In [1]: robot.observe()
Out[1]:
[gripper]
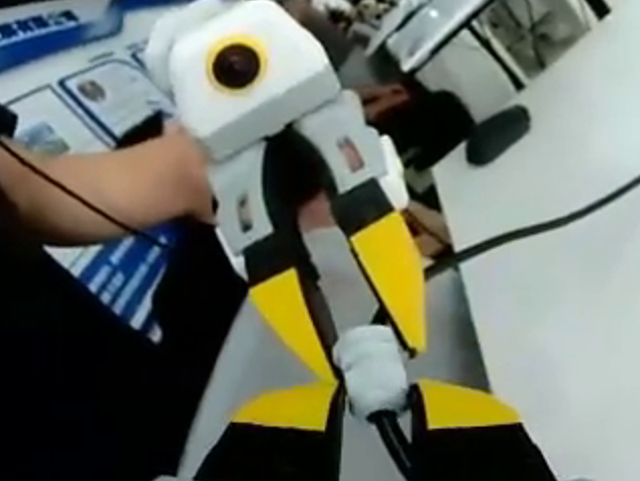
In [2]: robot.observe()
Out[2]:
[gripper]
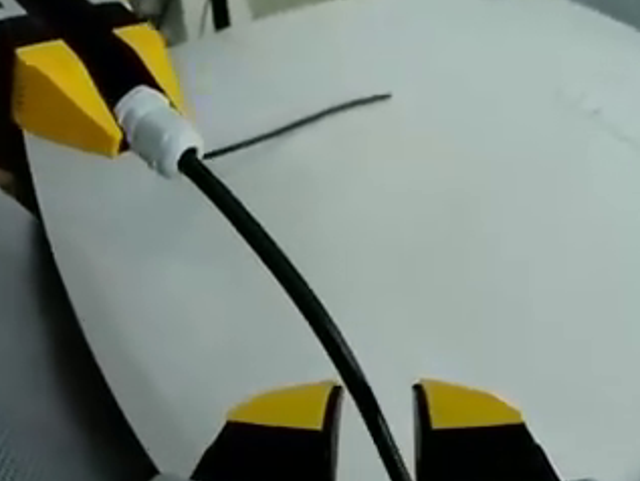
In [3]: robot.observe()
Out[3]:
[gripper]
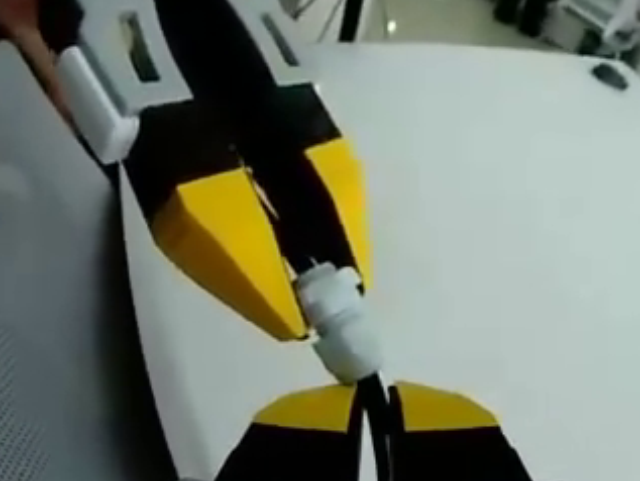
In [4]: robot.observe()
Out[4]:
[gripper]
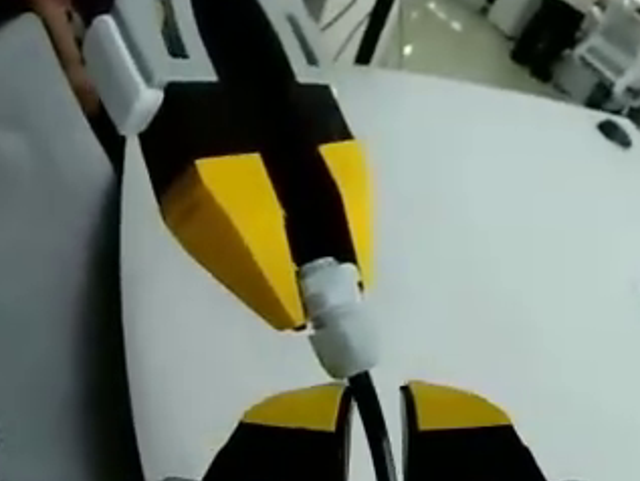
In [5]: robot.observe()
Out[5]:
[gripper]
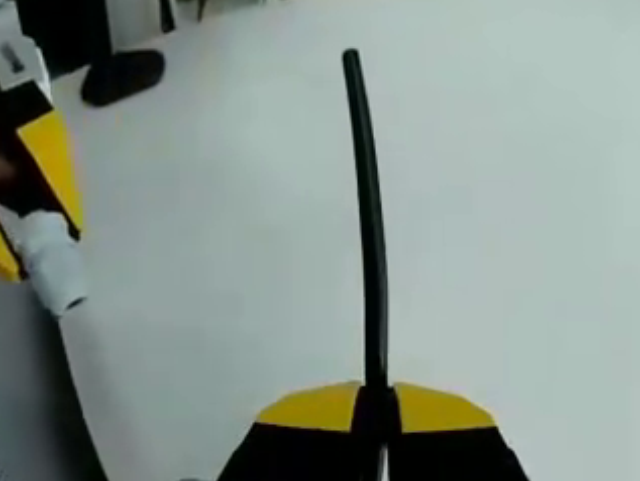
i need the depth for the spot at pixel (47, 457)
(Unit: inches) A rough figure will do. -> Approx. 8 inches.
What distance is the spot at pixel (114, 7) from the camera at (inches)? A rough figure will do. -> Approx. 55 inches.
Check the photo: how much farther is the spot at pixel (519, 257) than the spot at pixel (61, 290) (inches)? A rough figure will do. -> Approx. 7 inches.
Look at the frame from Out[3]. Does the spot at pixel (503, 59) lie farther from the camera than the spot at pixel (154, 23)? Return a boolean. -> True
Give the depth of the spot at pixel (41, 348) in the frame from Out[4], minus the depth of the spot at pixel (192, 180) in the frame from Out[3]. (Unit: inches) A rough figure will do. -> 5 inches.
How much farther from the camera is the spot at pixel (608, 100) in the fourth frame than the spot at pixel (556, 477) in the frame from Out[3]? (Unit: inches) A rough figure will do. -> 85 inches.
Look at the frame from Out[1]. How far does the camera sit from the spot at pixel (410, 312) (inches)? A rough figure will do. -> Approx. 6 inches.
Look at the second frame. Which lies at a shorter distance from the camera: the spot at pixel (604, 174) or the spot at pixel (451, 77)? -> The spot at pixel (604, 174).
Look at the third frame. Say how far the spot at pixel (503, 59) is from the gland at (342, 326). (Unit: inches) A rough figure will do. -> Approx. 30 inches.
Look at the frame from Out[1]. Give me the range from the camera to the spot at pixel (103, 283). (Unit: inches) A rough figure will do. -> Approx. 58 inches.
